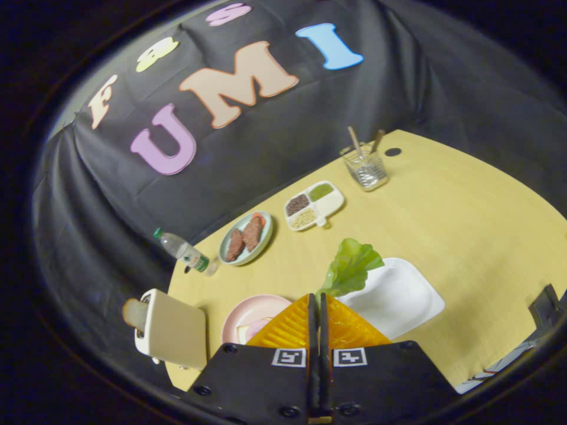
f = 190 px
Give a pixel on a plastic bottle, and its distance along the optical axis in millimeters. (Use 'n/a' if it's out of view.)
x=185, y=252, 505 millimeters
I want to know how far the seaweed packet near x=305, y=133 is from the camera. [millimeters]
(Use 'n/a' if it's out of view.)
n/a
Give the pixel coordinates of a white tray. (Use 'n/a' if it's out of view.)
x=401, y=298
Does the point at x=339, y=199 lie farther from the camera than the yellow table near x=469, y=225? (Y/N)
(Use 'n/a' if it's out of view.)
Y
